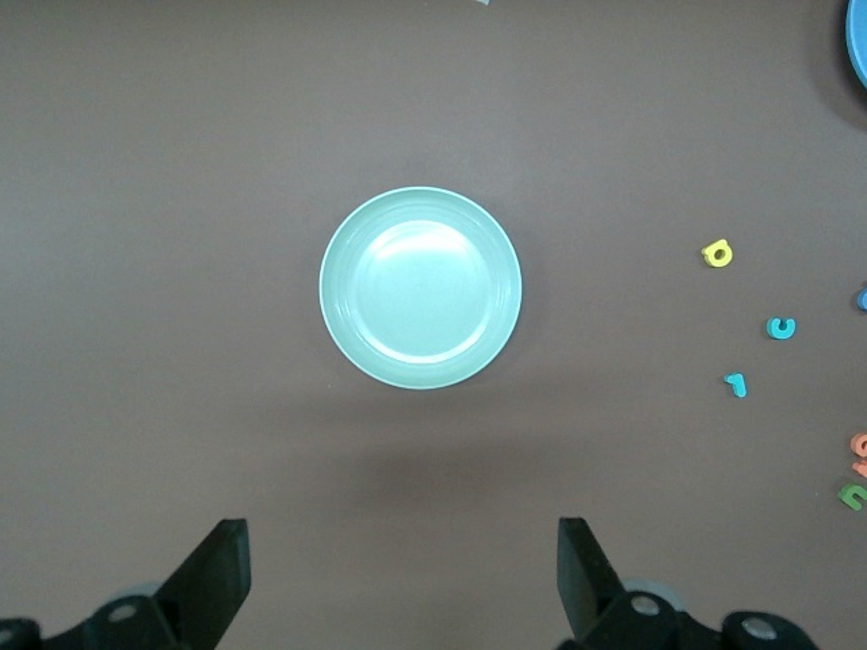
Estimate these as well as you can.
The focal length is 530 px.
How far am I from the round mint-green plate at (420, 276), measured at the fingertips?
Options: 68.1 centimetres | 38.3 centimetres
38.3 centimetres
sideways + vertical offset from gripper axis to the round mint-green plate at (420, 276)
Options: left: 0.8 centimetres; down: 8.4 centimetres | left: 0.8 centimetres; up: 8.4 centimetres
left: 0.8 centimetres; up: 8.4 centimetres
